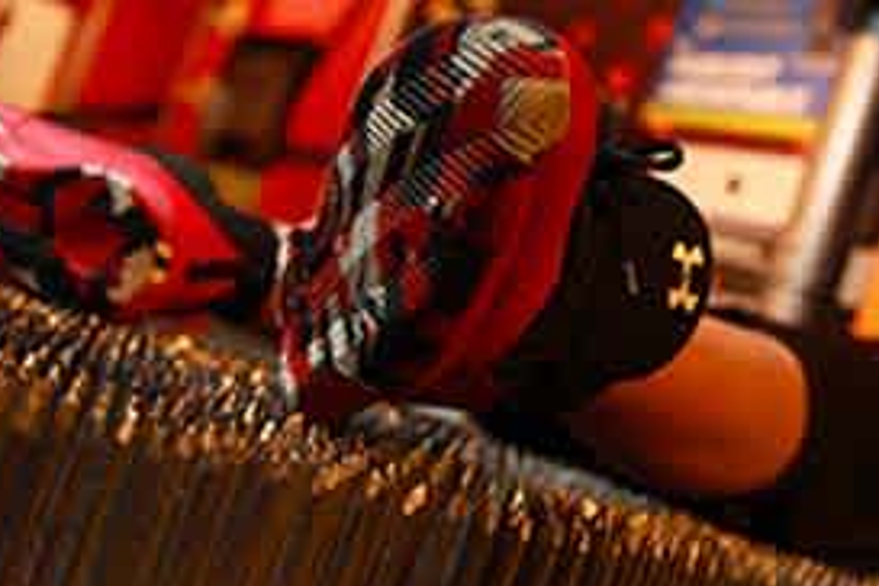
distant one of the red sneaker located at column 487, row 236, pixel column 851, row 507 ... pixel column 851, row 507
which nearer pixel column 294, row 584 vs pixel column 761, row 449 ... pixel column 294, row 584
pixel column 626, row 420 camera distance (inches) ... 42.9
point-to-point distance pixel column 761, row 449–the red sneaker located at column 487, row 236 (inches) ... 12.6
